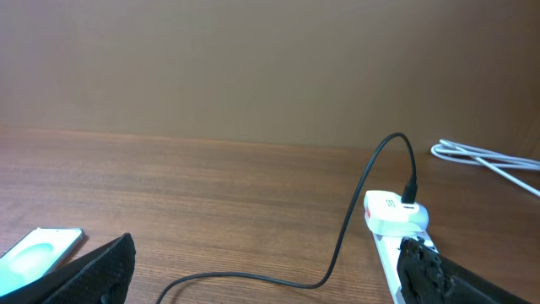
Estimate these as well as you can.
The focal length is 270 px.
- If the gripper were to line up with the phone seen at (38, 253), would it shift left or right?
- left
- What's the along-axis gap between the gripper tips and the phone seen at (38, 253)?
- 16.5cm
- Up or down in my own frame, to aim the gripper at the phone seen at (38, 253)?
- down
